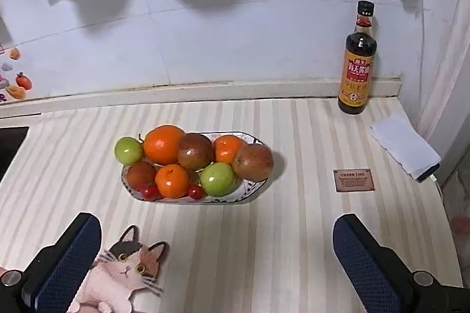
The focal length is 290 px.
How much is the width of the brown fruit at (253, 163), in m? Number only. 0.063
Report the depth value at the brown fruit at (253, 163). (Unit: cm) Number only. 44.6
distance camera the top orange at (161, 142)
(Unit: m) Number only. 0.506
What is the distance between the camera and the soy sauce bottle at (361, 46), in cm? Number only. 47.3
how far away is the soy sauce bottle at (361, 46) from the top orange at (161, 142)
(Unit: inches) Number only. 15.9
